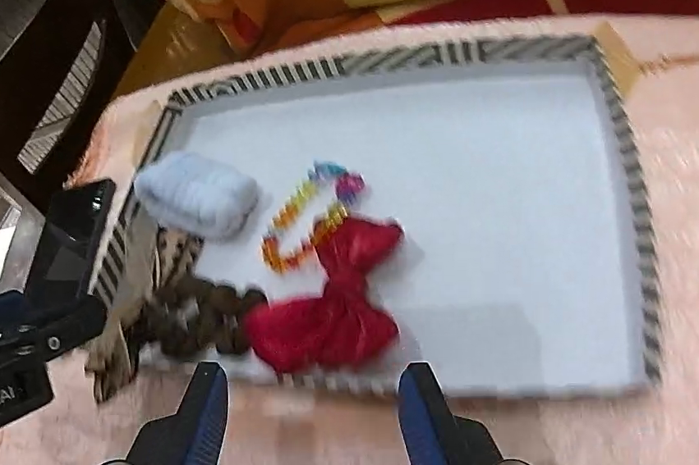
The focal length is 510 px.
Turn the image a quarter turn counterclockwise. Which of the red bow at (329, 303) or the white fluffy scrunchie at (202, 193) would then be further left?
Answer: The white fluffy scrunchie.
Using screen coordinates where y increases downward, is the dy needed to move a cursor from the white fluffy scrunchie at (202, 193) to the red bow at (329, 303) positive or negative?
Answer: Positive.
If x runs from the photo's left edge rightward, is the red bow at (329, 303)'s x minus the white fluffy scrunchie at (202, 193)'s x negative?
Answer: No.
Which side of the red bow at (329, 303), left or right, should a spoon go if it must sit between the red bow at (329, 303) and the white fluffy scrunchie at (202, 193) in the picture?
Answer: Left.
